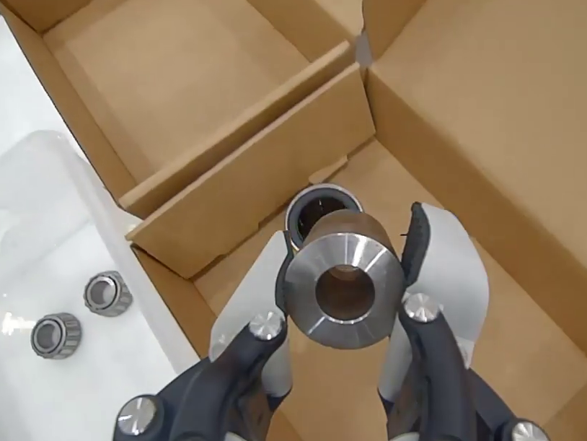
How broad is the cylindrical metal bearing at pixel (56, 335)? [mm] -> About 40 millimeters.
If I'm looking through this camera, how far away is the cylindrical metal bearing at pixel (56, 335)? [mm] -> It's 283 millimeters away.
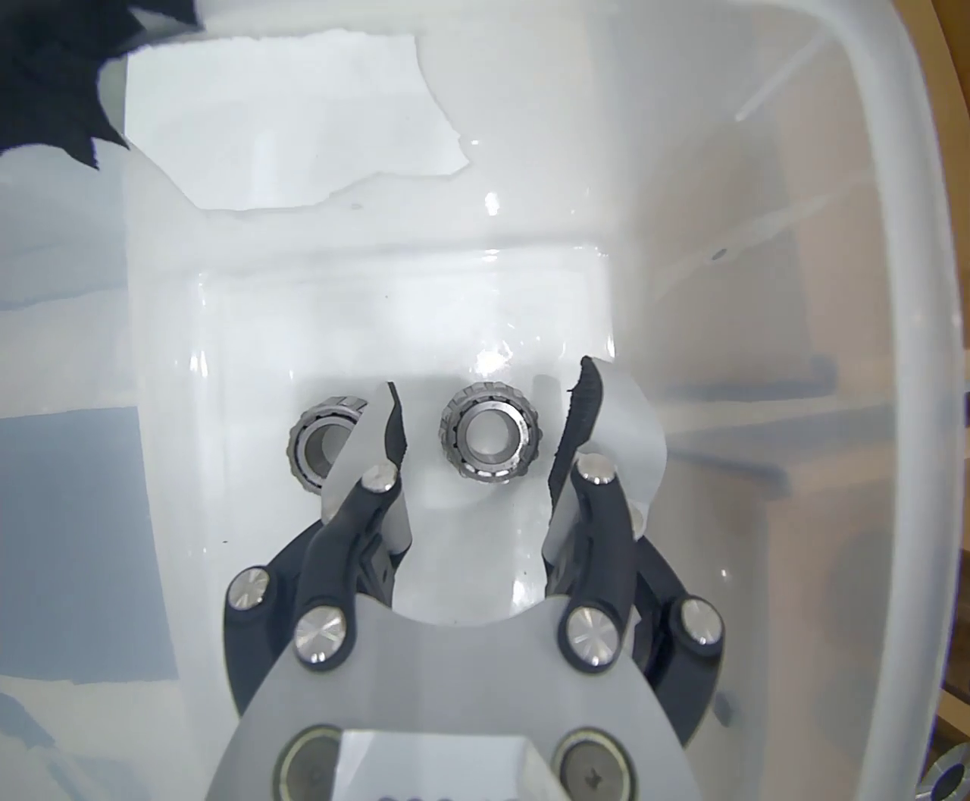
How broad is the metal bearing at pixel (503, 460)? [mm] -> About 36 millimeters.
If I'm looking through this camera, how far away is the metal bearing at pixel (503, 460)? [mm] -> It's 132 millimeters away.
